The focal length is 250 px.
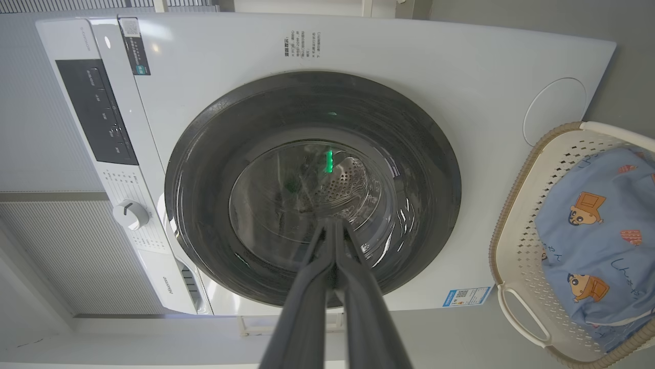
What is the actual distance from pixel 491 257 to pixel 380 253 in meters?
0.19

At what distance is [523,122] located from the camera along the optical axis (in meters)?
0.36

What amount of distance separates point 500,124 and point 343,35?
0.26 m

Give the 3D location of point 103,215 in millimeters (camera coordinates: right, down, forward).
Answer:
(-1144, 163, 1276)

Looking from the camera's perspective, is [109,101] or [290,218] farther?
[290,218]

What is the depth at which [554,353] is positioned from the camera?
0.30 m

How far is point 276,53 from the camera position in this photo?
300 millimetres

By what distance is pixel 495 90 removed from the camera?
1.110ft

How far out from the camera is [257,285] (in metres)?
0.48

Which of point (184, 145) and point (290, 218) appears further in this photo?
point (290, 218)

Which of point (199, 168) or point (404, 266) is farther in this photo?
point (404, 266)

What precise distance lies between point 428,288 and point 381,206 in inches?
9.65

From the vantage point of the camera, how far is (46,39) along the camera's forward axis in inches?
11.45

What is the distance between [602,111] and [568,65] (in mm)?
106

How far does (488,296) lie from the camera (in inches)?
23.66

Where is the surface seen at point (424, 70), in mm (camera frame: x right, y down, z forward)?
(128, -144, 320)

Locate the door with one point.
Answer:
(204, 169)

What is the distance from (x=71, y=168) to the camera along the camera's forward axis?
3.774 ft
